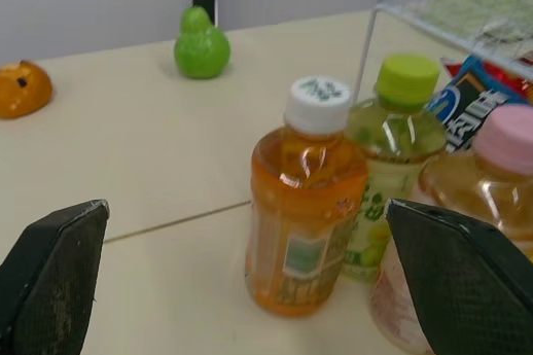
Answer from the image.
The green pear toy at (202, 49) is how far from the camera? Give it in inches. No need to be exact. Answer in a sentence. Measured from the camera, the green pear toy at (202, 49) is 20 in away.
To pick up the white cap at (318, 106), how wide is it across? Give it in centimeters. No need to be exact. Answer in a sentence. The width across the white cap at (318, 106) works out to 3 cm.
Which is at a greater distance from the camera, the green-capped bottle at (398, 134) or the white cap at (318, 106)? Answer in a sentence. Between the green-capped bottle at (398, 134) and the white cap at (318, 106), the more distant from the lens is the green-capped bottle.
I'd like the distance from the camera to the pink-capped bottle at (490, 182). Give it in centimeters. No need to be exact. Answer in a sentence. In camera coordinates, the pink-capped bottle at (490, 182) has a depth of 18 cm.
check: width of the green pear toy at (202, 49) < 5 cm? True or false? False
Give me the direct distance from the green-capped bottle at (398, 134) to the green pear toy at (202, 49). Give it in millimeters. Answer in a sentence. A string stretched from the green-capped bottle at (398, 134) to the green pear toy at (202, 49) would measure 332 mm.
